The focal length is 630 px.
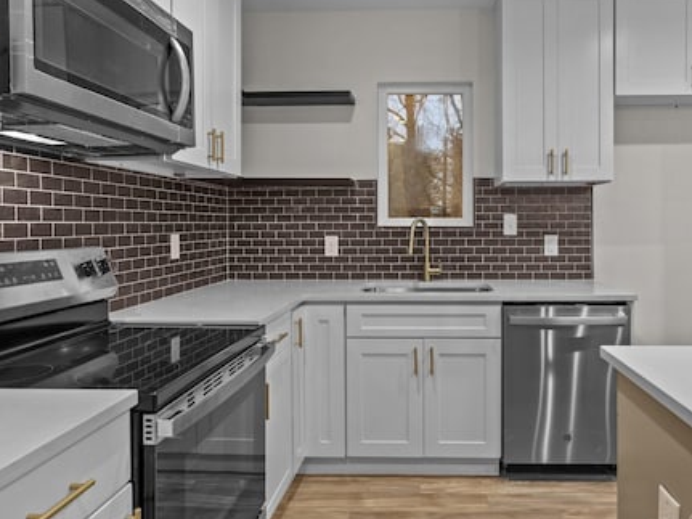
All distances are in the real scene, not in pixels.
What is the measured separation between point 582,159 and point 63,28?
2441 mm

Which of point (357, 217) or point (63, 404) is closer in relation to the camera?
point (63, 404)

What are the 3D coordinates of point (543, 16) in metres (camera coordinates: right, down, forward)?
(0.99, -1.22, 3.03)

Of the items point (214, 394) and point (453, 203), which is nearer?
point (214, 394)

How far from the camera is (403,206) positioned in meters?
3.63

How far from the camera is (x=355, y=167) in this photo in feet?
11.8

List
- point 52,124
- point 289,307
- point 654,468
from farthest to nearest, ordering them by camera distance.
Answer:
point 289,307 > point 52,124 > point 654,468

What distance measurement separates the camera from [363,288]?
3.30 m

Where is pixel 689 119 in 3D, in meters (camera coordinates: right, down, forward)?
(1.93, -0.78, 3.33)

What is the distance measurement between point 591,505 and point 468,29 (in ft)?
8.24

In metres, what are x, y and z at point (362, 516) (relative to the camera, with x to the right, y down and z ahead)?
(0.07, 1.06, 2.65)

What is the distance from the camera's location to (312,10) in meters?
3.54

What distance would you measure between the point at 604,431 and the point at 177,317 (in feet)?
6.46

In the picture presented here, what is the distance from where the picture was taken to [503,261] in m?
3.50

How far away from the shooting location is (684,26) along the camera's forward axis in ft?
9.68

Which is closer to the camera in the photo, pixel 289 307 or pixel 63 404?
pixel 63 404

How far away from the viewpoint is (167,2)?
2165mm

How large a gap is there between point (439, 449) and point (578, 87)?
1909mm

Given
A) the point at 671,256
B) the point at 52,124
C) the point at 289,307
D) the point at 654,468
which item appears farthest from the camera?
the point at 671,256

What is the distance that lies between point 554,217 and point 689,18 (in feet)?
4.00

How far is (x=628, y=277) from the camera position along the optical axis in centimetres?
342

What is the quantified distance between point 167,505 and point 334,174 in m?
2.46

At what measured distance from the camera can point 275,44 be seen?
359 cm
